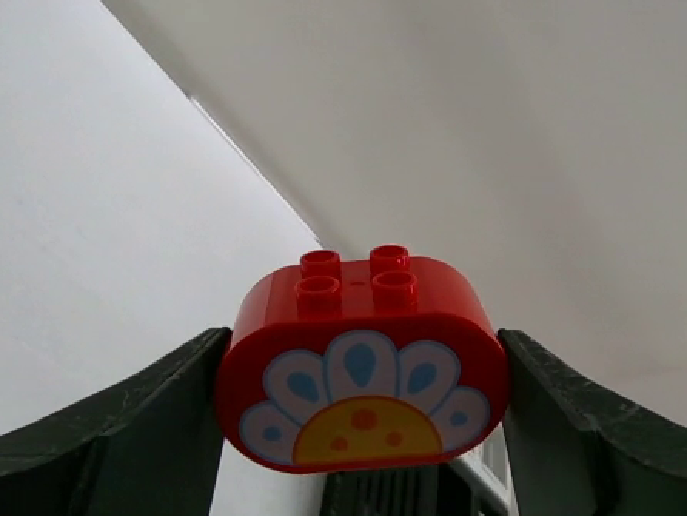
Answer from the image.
What's the large red lego located at <362, 364>'s width (millimetres)?
57
